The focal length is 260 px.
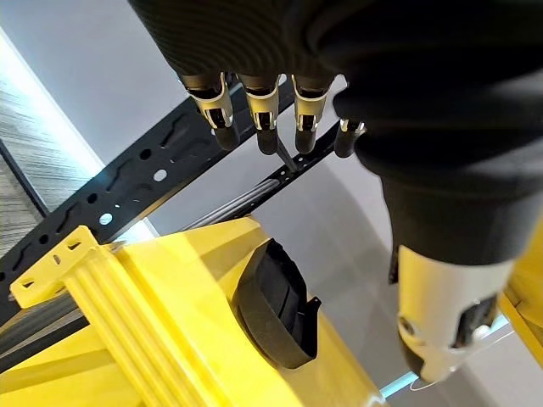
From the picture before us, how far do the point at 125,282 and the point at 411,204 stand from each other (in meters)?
0.24

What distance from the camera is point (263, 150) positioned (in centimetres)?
19.1

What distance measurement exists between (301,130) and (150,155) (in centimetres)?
13.2

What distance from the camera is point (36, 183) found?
93.3 cm

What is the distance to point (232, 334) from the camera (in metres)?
0.31

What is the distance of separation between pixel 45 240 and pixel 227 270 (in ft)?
0.71

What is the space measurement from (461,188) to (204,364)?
0.847 ft

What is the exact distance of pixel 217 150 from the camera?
221mm

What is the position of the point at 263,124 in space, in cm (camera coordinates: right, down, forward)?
(-0.8, -5.9, 16.7)

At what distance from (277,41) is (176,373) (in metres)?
0.26

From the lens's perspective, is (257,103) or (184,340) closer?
(257,103)

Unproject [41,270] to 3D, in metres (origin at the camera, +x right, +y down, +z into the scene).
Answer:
(-0.205, 0.045, 0.233)

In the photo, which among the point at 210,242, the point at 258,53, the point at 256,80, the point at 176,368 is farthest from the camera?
the point at 210,242

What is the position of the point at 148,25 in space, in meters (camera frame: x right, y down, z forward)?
(-0.033, -0.049, 0.068)

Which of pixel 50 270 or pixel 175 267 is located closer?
pixel 50 270

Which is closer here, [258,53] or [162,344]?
[258,53]

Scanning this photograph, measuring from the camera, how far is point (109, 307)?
22.9 cm

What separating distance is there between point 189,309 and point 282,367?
0.17 metres

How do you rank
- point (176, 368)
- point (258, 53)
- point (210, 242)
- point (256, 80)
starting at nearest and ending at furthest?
point (258, 53) < point (256, 80) < point (176, 368) < point (210, 242)

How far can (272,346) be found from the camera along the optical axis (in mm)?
330

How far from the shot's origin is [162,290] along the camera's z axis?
0.25 metres

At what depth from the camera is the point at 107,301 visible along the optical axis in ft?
0.75

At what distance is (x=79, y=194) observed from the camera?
9.13 inches
